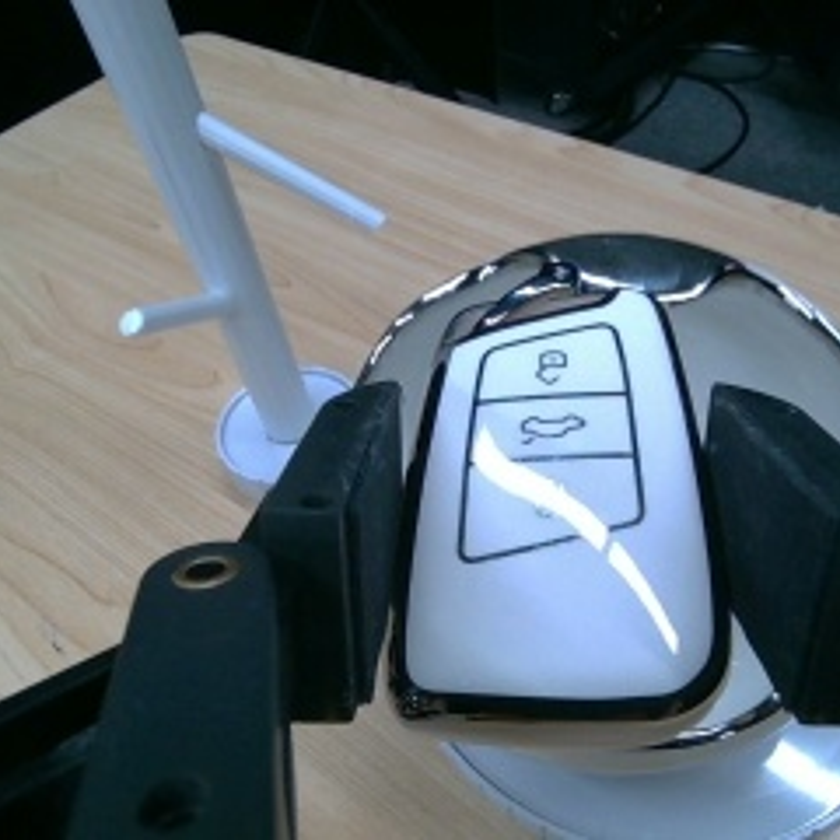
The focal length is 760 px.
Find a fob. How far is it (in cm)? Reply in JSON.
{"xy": [561, 628], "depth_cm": 8.7}
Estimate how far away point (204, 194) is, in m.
0.207
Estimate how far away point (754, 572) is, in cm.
8.7
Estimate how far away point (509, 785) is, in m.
0.205
